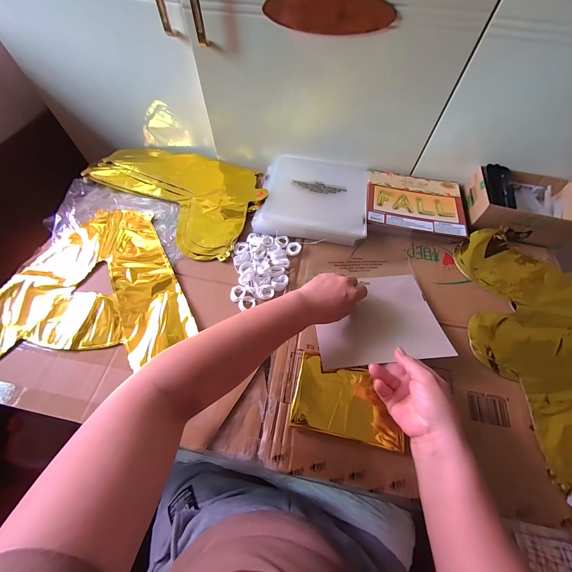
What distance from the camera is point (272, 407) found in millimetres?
376

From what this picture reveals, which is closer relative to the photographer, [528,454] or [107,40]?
[528,454]

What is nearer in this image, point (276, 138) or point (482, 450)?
point (482, 450)

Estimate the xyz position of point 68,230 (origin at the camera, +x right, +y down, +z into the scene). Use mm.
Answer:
(-450, -115, 535)

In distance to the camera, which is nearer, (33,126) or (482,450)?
(482,450)

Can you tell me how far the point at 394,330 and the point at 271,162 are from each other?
46.2cm

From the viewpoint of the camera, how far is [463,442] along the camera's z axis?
0.895ft

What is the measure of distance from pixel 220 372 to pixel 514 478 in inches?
16.15

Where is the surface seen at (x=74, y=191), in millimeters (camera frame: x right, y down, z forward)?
(-473, -211, 580)

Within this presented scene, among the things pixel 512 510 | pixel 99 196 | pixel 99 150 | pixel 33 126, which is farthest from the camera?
pixel 99 150

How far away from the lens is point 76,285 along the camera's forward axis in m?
0.47

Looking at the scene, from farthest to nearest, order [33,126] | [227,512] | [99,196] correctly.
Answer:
[33,126], [99,196], [227,512]

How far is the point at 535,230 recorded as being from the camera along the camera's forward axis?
0.51 meters

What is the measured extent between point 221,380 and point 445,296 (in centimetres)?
41.2

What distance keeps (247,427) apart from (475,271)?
48.9 centimetres

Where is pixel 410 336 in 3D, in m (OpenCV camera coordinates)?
(0.195, 0.079, 0.406)

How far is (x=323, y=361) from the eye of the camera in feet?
1.29

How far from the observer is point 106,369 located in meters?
0.40

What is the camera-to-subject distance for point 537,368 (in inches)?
15.89

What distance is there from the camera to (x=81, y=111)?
809 mm

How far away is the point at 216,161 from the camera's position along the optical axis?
66.0cm

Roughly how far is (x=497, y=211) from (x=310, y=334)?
1.410ft

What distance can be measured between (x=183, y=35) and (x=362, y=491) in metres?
0.80
